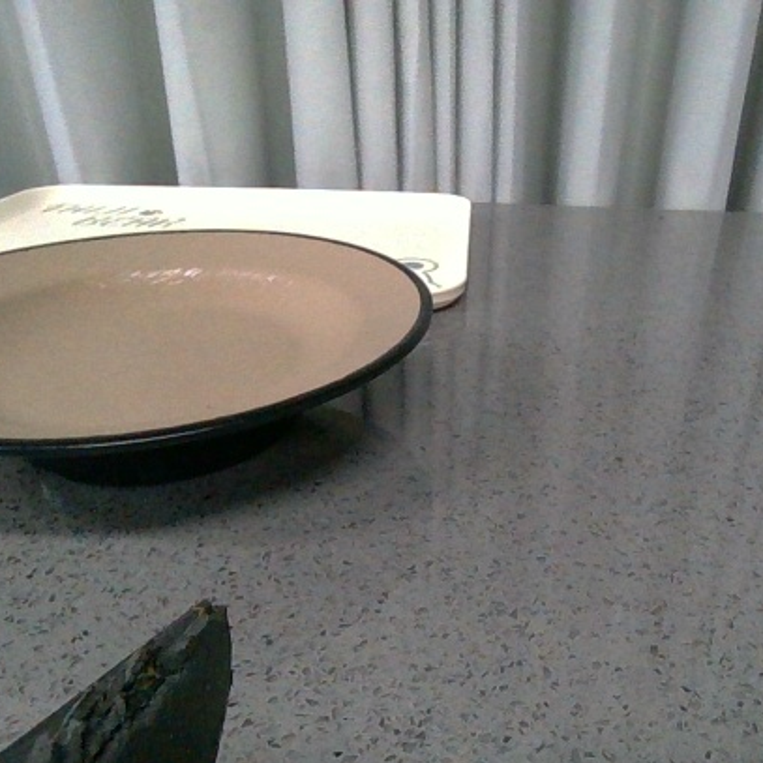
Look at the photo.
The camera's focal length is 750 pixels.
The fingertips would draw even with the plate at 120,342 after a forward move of 9.4 inches.
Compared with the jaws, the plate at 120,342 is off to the left.
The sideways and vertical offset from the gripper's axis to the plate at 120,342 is 6.3 inches to the left and 2.0 inches down.
